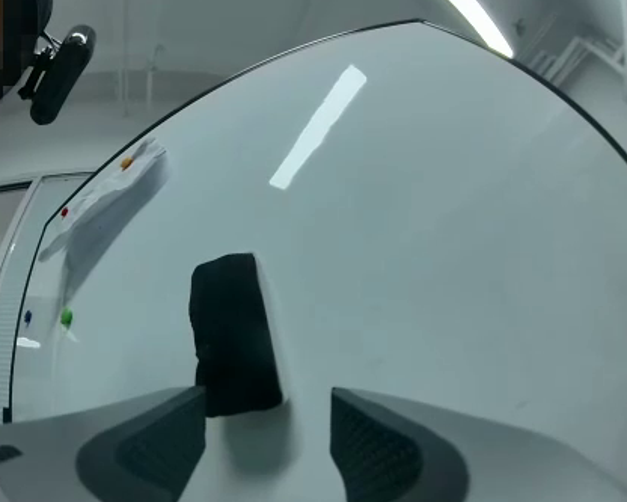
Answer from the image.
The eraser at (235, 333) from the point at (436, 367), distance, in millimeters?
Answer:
about 129 millimeters
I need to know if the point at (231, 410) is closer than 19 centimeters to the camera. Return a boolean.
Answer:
true
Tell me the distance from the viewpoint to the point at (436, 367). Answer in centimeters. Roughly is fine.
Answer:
about 13 centimeters
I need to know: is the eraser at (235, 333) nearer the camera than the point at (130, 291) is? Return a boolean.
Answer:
true
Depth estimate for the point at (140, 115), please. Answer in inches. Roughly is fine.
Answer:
about 57 inches
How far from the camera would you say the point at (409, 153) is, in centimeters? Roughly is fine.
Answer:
about 22 centimeters
